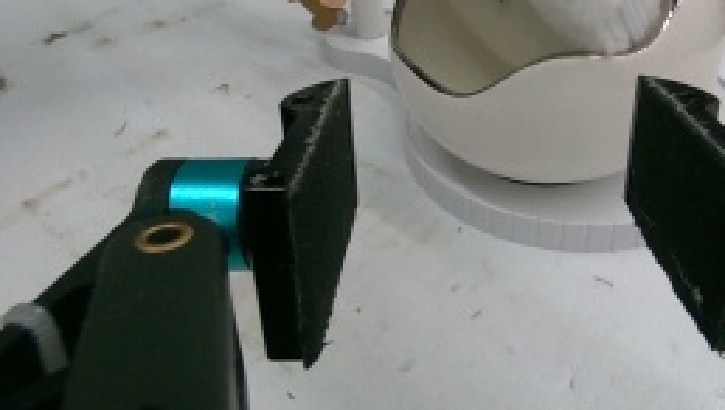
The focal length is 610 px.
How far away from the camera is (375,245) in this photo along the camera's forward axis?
26.0cm

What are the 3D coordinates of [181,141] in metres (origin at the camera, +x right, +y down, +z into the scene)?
(-0.095, -0.034, 0.339)

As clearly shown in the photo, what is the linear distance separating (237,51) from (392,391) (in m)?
0.274

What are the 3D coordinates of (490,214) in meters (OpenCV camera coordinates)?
(0.054, 0.004, 0.251)

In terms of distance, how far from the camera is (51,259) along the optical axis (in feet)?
0.932

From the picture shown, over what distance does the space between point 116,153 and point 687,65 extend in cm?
27.9

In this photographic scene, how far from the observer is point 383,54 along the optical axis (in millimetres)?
352

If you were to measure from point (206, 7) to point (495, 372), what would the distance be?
0.372m

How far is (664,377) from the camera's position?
0.195 m

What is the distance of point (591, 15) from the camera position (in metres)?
0.169

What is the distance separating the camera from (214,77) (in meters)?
0.387

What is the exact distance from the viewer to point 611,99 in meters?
0.192

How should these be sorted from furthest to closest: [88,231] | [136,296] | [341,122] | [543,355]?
[88,231] → [543,355] → [341,122] → [136,296]

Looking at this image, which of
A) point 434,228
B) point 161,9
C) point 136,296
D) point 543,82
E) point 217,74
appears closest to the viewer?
point 136,296

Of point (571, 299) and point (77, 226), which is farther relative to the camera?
point (77, 226)

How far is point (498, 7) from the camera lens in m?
0.254

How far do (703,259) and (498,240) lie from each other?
17.0cm

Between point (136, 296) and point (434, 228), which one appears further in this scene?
point (434, 228)

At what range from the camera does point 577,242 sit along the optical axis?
23.8cm

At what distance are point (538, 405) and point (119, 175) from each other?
0.232 meters

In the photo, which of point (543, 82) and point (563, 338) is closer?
point (543, 82)

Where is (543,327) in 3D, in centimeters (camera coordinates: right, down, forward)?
(6.6, 4.4, 21.8)

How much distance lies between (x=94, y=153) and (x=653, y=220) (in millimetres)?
309
